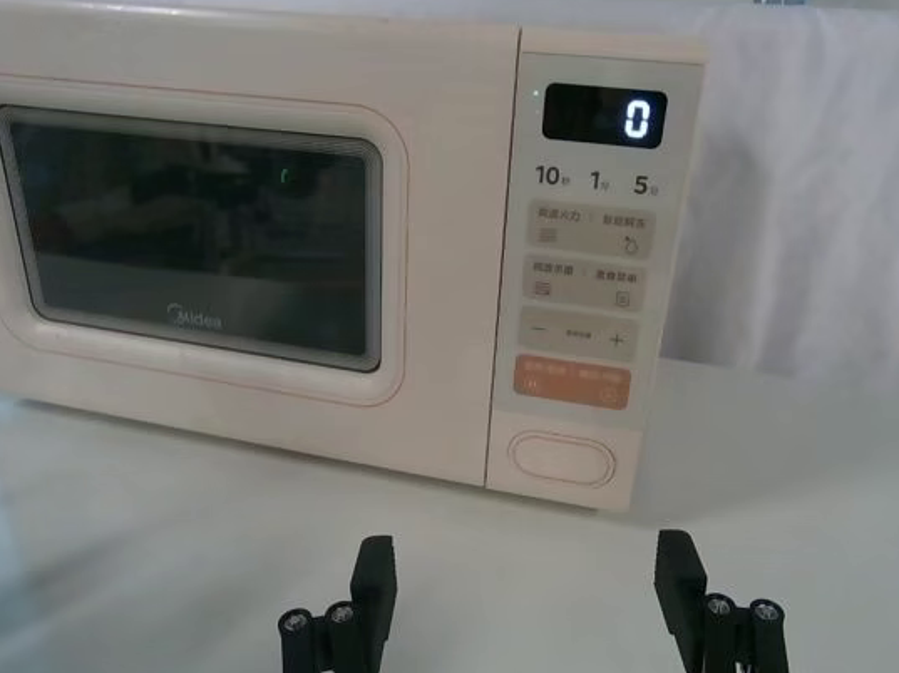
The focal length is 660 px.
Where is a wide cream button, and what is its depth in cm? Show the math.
Location: (563, 457)
Edge pixels: (508, 450), (615, 467)
Span in pixels = √((615 - 508)² + (467 - 450)²) = 108 px
Physical span ≈ 5.8 cm
Distance from the camera = focal length · physical span / span in pixels = 660 · 5.8 / 108 = 35.4 cm
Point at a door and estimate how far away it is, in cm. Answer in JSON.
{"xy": [447, 230], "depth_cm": 32.3}
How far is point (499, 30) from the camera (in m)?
0.29
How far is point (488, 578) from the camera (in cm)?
33.0
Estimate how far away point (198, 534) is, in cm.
34.2
